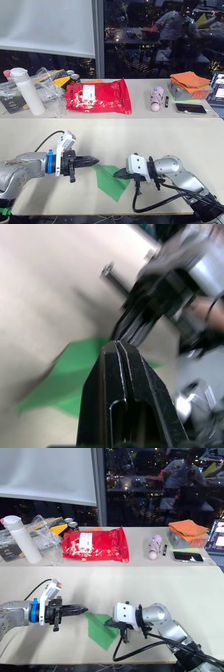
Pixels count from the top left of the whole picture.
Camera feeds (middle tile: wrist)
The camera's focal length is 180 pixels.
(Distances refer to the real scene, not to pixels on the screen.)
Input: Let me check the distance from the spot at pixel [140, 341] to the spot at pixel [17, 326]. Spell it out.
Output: Twelve centimetres.
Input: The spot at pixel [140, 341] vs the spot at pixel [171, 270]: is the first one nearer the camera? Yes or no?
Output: No.
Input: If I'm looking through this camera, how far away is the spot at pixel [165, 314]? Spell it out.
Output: Eighteen centimetres.
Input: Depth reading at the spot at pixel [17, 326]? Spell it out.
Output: Fifteen centimetres.
